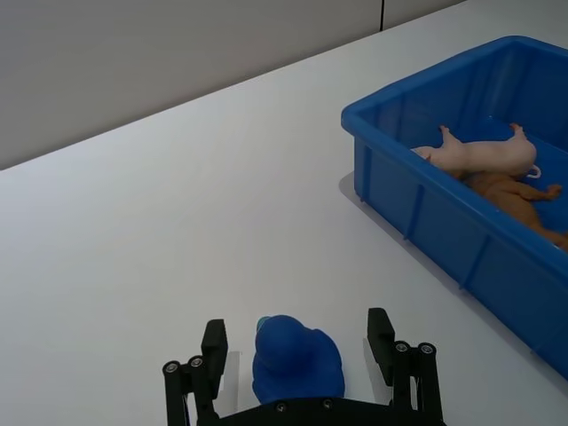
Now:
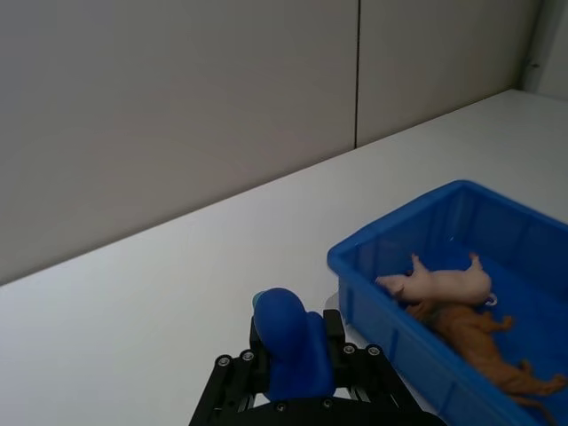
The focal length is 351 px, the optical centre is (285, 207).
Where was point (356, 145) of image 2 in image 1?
[382, 28]
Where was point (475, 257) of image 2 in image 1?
[518, 128]
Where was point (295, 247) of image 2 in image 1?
[308, 128]
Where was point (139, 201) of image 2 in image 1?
[137, 83]
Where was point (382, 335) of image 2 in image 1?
[403, 202]
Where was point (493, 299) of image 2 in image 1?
[536, 172]
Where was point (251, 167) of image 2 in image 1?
[261, 47]
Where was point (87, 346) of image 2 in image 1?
[85, 222]
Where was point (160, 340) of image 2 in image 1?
[159, 216]
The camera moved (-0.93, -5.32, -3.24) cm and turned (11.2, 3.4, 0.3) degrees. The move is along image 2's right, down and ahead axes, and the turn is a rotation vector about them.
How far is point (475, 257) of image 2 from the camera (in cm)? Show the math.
Same point in image 1: (518, 128)
Lens distortion: small
With the camera's turn undone = (518, 128) rotated by (-11.2, -3.4, -0.3) degrees = (484, 198)
Parallax in y = 198 - 257 = -59 px
Pixels from centre = 198 - 207 = -9 px
Depth = (focal length * move down - pixels from centre * move ahead) / parallax = (351 * (-5.32) - (-9) * (-3.24)) / (-59) = (-1867.32 - 29.16) / (-59) = -1896.48 / (-59) = 32.1 cm
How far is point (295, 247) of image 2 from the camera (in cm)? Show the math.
Same point in image 1: (308, 128)
Lens distortion: small
With the camera's turn undone = (308, 128) rotated by (-11.2, -3.4, -0.3) degrees = (287, 198)
Parallax in y = 198 - 247 = -49 px
Pixels from centre = 198 - 207 = -9 px
Depth = (focal length * move down - pixels from centre * move ahead) / parallax = (351 * (-5.32) - (-9) * (-3.24)) / (-49) = (-1867.32 - 29.16) / (-49) = -1896.48 / (-49) = 38.7 cm
